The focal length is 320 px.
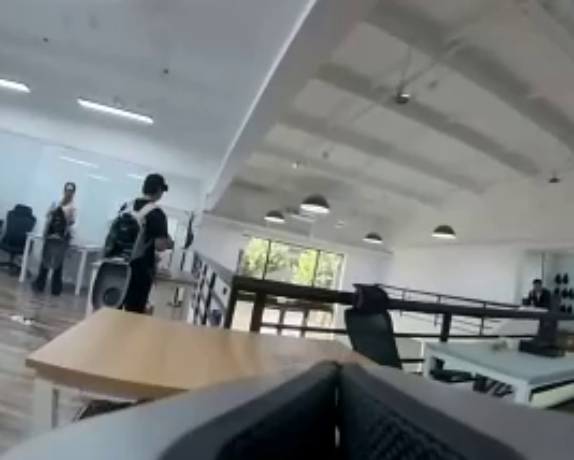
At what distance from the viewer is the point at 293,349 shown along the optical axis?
4.729 feet

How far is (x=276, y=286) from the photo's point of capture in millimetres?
1802

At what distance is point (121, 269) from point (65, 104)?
4.425 metres

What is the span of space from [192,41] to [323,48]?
3272 mm

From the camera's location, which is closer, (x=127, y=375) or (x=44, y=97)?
(x=127, y=375)

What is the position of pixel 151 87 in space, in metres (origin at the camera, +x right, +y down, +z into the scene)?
(-2.454, -2.489, 5.333)

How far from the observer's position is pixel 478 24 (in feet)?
8.120

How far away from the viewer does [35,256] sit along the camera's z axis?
4.834 meters

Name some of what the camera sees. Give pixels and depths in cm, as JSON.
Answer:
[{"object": "wooden table", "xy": [158, 351], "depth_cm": 104.3}]

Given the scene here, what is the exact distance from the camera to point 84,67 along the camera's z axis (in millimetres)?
4893

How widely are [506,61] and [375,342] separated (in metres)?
3.337

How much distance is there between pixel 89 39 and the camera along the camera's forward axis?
4077mm

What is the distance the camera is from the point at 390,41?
320.4 centimetres

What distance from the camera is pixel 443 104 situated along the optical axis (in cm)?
417.9

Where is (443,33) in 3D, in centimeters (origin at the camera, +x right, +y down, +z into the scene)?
(157.9, -204.3, 275.3)

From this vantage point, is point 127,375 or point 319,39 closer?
point 127,375

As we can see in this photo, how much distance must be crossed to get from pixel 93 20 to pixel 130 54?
819mm
